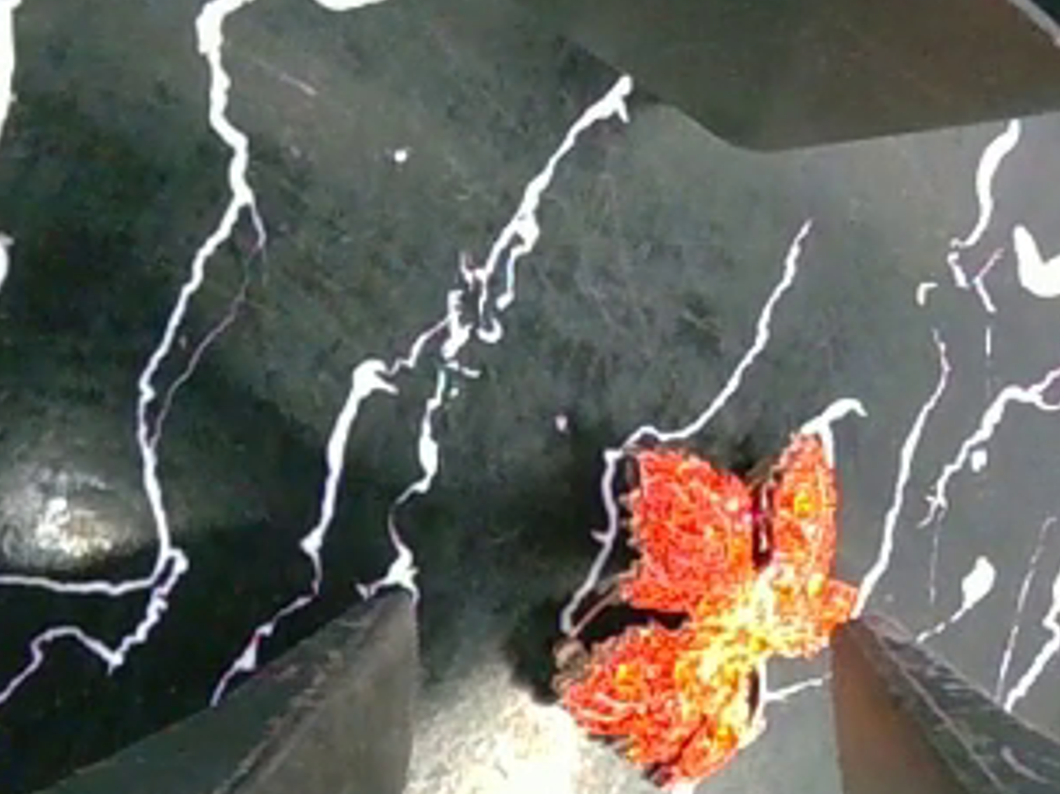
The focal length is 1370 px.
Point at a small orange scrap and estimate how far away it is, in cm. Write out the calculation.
Position in the image: (732, 578)
Opposite edges: (651, 777), (766, 476)
Apparent size = √((766 - 651)² + (777 - 476)²) = 322 px
True size ≈ 4.1 cm
Depth = focal length × true size / apparent size = 1370 × 4.1 / 322 = 17.4 cm
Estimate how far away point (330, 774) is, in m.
0.12
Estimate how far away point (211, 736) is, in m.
0.10
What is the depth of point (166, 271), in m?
0.14
